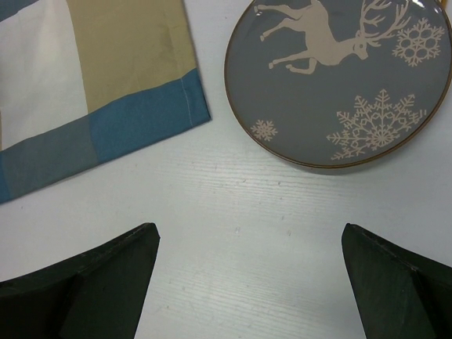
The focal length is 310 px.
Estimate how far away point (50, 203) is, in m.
0.378
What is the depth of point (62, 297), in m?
0.076
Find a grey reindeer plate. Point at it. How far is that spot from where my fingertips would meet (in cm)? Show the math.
Where the fingertips would meet: pixel (248, 229), depth ~ 14.9 cm
Grey reindeer plate: pixel (334, 81), depth ~ 30.5 cm
Forward = object depth - fingertip depth = 30.5 - 14.9 = 15.6 cm
Right of the fingertips ~ 8.6 cm
Down from the fingertips ~ -12.5 cm
Total distance = sqrt(forward**2 + right**2 + down**2) = sqrt(15.6**2 + 8.6**2 + (-12.5)**2) = 21.8 cm
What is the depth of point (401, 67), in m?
0.287
